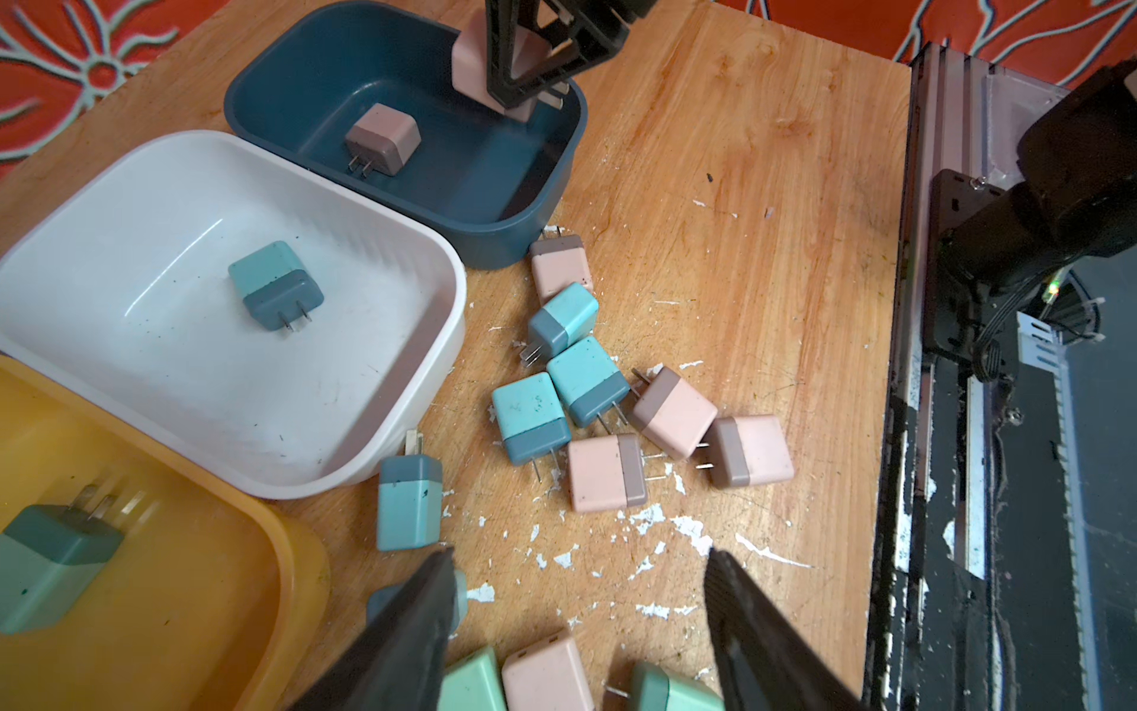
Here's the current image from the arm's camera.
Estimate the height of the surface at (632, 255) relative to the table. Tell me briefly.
It's 0 cm up.
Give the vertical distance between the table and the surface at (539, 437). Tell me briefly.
It's 3 cm up.
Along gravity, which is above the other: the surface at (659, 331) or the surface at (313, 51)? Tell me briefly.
It's the surface at (313, 51).
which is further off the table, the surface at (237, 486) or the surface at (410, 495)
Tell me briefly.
It's the surface at (237, 486).
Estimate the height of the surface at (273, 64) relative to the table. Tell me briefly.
It's 6 cm up.
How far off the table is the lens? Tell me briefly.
It's 28 cm up.
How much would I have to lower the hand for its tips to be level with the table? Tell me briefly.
The tips are 17 cm up.
